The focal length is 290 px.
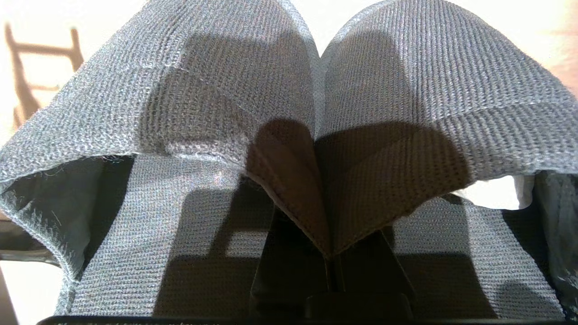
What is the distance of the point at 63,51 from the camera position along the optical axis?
40.7 centimetres

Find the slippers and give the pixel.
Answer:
(253, 81)
